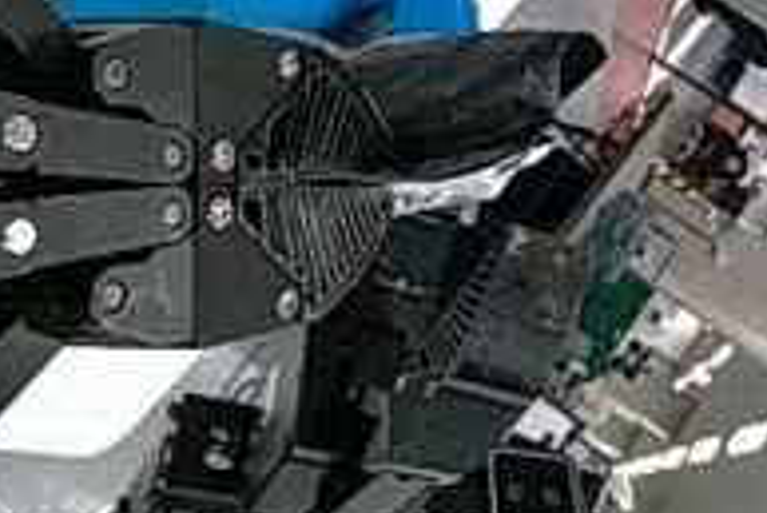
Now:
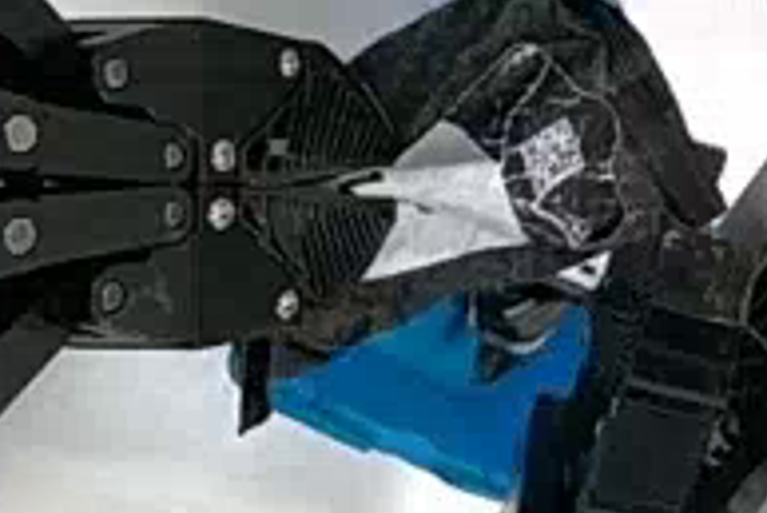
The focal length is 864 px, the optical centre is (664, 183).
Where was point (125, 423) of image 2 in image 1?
out of view
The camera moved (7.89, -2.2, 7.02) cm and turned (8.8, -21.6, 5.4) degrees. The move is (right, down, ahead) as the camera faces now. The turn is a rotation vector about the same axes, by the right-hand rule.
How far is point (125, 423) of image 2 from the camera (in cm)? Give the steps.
In image 1: out of view, so can't triangulate
Depth by eye ≈ 39.0 cm
